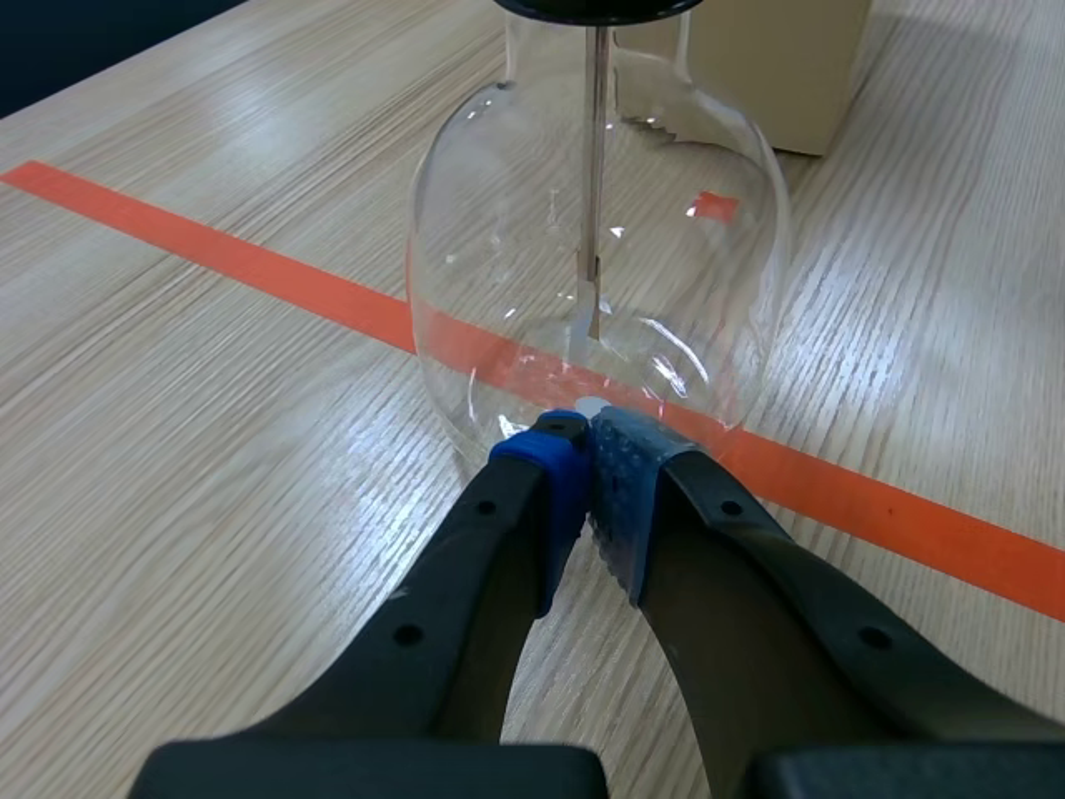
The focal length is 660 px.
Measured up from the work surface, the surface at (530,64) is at 11 cm.
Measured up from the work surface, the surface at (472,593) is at 9 cm.
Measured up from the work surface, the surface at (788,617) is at 8 cm.
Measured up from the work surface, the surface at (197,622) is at 0 cm.
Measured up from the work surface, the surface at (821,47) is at 4 cm.
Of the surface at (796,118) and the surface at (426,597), the surface at (796,118) is lower.
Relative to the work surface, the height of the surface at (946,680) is 9 cm.
